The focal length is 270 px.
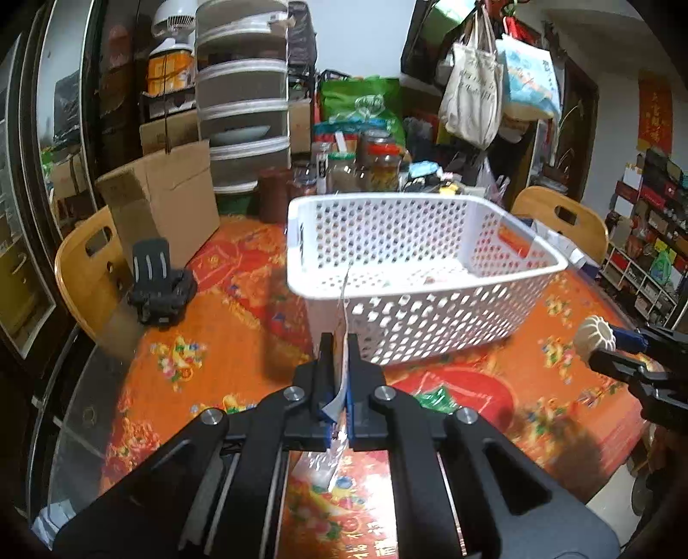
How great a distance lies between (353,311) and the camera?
19.5 cm

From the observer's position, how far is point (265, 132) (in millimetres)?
577

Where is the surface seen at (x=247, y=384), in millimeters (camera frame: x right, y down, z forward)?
(-95, 119, 250)

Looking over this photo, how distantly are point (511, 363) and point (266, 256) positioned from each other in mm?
418

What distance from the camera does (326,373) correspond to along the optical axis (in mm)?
94

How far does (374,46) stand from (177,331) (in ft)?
5.207

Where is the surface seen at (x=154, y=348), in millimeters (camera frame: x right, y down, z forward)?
(-239, 101, 273)

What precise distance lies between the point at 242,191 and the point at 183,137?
567 mm

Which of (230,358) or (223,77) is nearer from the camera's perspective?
(230,358)

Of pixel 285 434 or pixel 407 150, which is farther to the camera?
pixel 407 150

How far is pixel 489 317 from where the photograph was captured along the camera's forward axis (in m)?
0.233

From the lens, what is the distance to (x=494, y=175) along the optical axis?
3.050 ft

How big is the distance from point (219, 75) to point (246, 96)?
0.087 m

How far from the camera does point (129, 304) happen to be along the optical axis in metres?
0.283

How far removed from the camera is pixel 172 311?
0.294 meters

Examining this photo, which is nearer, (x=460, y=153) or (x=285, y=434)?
(x=285, y=434)

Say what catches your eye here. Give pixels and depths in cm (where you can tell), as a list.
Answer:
- black phone stand (157, 284): 29.8 cm
- cardboard box (164, 202): 34.2 cm
- basket stand glass jars (381, 166)
- white perforated basket (430, 318): 21.1 cm

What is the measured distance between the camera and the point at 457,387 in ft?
0.809
